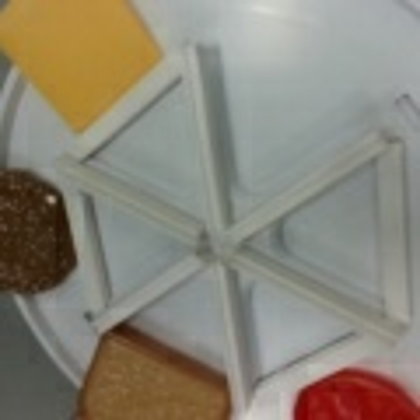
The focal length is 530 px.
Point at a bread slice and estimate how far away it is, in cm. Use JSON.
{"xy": [131, 376], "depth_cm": 29.0}
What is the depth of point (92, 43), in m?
0.25
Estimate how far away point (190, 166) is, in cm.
25.9
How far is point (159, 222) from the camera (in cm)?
25.4
